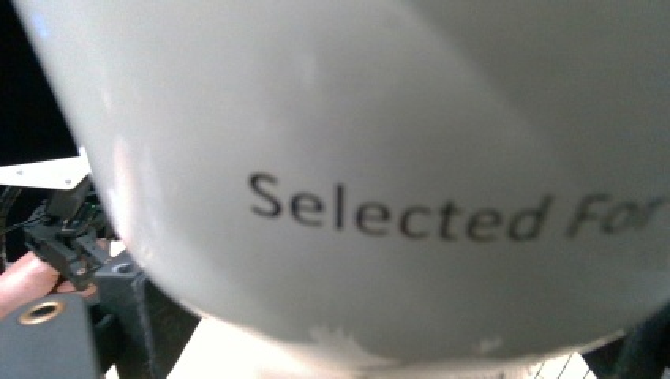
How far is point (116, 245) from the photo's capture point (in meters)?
0.382

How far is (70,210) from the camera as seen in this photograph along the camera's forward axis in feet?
1.093

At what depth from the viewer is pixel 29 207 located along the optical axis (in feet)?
1.018

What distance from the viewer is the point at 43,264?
333 millimetres

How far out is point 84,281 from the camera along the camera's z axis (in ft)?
0.984

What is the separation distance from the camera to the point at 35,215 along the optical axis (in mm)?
315

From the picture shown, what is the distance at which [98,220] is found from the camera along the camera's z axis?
0.358 meters

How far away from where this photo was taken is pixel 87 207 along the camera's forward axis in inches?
13.95
